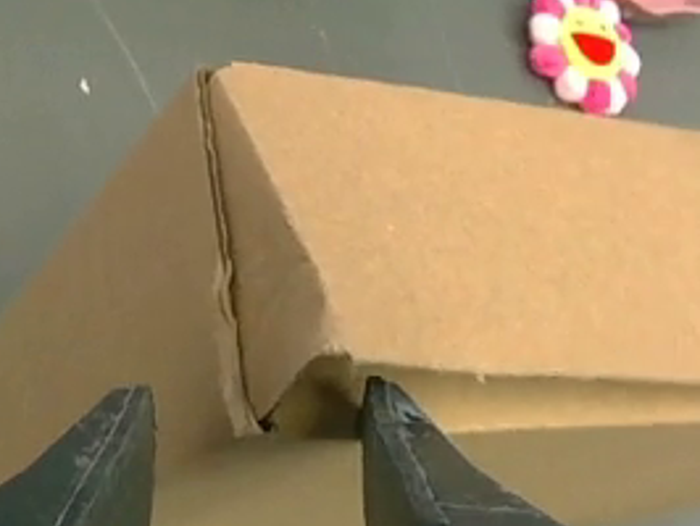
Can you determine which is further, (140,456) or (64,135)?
(64,135)

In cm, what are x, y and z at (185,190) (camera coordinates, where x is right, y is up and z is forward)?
(-2.7, 1.2, 16.7)

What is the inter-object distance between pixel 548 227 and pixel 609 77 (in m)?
0.372

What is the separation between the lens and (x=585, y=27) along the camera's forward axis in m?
0.532

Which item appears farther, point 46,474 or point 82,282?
point 82,282

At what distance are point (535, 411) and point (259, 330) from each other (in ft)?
0.166

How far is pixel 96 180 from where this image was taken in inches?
14.11

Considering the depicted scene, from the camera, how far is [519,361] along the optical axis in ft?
0.525

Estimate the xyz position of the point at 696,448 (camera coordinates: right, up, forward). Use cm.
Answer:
(7.3, -4.0, 22.6)

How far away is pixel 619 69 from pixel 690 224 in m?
0.350

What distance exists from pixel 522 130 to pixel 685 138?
0.048m

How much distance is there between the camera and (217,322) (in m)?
0.157

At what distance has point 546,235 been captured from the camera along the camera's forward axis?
7.08 inches

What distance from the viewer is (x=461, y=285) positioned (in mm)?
162

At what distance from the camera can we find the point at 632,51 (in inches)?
21.68

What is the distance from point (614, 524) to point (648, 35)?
0.299m

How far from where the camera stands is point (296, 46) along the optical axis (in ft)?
1.451

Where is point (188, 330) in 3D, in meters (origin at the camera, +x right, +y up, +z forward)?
(-0.026, -0.011, 0.164)

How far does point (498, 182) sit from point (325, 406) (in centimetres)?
5.3

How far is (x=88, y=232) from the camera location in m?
0.201

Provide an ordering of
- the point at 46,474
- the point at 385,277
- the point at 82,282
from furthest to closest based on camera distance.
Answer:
1. the point at 82,282
2. the point at 385,277
3. the point at 46,474

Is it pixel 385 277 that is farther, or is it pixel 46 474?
pixel 385 277

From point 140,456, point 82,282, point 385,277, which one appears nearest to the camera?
point 140,456
